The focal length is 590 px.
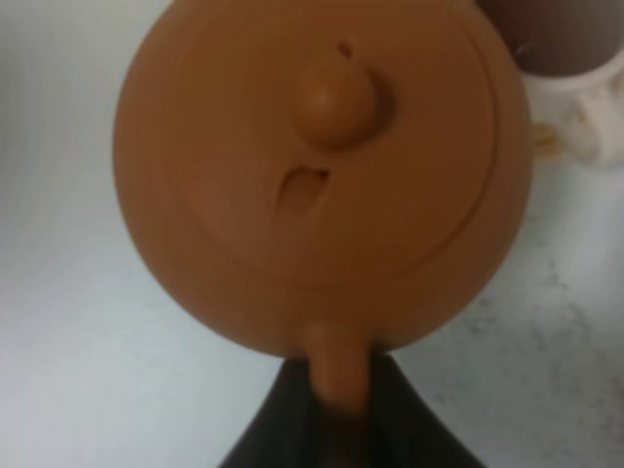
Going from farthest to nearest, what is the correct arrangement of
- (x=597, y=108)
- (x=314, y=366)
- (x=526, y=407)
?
1. (x=526, y=407)
2. (x=597, y=108)
3. (x=314, y=366)

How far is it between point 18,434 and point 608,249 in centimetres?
19.8

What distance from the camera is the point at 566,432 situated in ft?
0.60

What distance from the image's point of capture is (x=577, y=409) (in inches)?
7.21

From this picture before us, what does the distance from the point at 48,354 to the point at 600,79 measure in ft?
0.60

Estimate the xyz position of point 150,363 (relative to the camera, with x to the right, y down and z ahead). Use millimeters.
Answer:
(-52, 41, 192)

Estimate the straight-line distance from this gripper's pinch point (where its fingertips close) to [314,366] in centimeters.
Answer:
1.8

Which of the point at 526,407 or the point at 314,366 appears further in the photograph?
the point at 526,407

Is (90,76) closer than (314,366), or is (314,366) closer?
(314,366)

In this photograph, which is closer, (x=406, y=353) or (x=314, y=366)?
(x=314, y=366)

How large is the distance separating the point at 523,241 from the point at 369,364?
0.10 meters

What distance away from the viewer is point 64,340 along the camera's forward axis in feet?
0.64

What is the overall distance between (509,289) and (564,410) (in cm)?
4.0

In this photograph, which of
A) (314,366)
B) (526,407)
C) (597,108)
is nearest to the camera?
(314,366)

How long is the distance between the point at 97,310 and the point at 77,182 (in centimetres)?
4.4

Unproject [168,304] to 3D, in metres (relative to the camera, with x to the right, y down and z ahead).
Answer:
(-0.047, 0.022, 0.195)

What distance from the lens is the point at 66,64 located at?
8.12 inches

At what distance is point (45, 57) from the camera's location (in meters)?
0.21

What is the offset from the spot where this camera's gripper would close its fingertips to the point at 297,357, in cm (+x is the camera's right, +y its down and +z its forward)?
(-0.7, -0.7, -0.5)

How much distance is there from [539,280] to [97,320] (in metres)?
0.14

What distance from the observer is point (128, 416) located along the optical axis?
19.1cm

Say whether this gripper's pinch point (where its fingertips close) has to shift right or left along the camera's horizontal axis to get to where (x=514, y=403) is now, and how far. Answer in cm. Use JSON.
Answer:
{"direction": "right", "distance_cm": 5.9}

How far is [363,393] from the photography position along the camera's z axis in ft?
0.33

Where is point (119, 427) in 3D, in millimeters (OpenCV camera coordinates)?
(-61, 61, 190)

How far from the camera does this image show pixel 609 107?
159 mm

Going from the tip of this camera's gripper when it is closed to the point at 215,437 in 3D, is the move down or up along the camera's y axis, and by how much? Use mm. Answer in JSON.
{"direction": "down", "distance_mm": 33}

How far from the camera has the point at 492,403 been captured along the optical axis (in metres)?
0.18
